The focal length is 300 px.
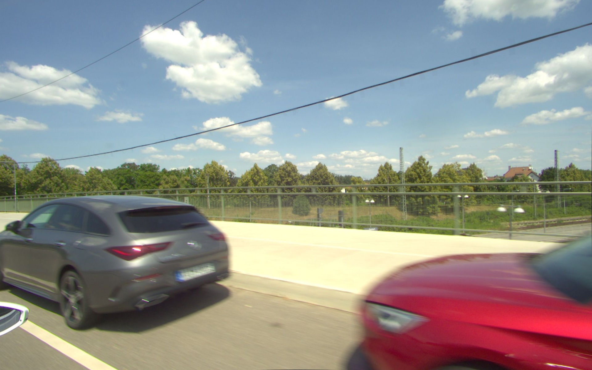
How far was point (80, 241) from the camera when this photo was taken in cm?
346

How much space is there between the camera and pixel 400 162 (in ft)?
205

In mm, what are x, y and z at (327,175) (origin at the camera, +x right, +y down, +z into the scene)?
(8068, -3803, 77990)

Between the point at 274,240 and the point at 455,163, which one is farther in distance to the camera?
the point at 455,163

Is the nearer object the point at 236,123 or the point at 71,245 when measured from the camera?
the point at 71,245

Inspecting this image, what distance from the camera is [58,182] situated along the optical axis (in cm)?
6920

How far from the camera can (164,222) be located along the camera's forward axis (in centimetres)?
357

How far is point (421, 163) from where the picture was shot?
6842 cm

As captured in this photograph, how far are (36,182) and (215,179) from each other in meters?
38.1

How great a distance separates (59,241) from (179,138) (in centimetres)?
1047

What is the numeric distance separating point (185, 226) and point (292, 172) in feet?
241

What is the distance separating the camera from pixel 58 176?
69.2 m

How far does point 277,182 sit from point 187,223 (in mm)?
75242

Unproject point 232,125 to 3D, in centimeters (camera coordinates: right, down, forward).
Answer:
(-248, -243, 1180)

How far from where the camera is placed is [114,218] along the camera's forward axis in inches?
136

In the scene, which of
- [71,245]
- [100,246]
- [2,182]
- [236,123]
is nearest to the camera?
[100,246]

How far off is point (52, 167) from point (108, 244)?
278 ft

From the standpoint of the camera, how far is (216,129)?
12122 millimetres

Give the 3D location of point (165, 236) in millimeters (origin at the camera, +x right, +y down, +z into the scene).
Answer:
(-1468, 490, 3382)

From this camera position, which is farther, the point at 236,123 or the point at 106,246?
the point at 236,123

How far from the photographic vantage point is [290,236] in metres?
7.73

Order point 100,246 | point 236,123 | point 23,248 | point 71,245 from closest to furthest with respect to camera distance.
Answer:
point 100,246
point 71,245
point 23,248
point 236,123

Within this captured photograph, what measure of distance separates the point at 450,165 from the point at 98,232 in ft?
261
